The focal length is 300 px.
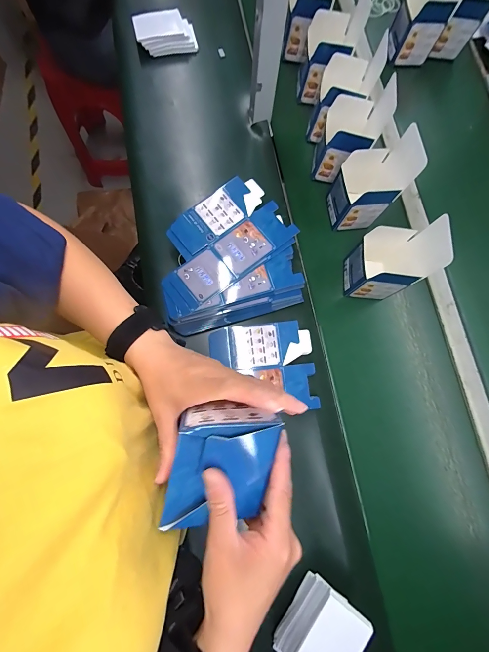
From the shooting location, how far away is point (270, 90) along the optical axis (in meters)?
0.57

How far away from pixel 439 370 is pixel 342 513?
1.061 ft

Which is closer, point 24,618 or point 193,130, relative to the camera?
point 24,618

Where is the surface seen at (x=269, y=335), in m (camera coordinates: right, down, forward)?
(0.046, 0.016, 0.535)

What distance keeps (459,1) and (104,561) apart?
0.99m

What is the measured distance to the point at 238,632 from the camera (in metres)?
0.20

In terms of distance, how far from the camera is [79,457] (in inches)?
6.84

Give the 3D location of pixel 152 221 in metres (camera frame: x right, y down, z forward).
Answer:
(-0.189, -0.215, 0.608)

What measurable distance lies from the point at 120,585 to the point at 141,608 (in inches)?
0.89

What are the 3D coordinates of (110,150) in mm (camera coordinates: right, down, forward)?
(-614, -807, 1362)

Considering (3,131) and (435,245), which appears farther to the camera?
(3,131)

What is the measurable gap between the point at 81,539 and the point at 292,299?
17.74 inches

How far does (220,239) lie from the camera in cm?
52.8

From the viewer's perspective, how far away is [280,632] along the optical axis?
44.6cm

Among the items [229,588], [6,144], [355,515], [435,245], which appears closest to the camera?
[229,588]

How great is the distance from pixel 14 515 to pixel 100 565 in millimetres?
60

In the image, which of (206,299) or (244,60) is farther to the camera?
(244,60)

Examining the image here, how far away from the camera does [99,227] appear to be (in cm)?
115.2

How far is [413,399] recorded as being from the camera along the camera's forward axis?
557 millimetres

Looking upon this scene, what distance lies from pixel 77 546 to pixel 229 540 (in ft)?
0.33

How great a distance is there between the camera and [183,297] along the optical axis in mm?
508

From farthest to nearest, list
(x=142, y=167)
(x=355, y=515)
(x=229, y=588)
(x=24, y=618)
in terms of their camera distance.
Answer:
(x=142, y=167) → (x=355, y=515) → (x=229, y=588) → (x=24, y=618)

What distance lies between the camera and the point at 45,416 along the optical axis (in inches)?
6.59
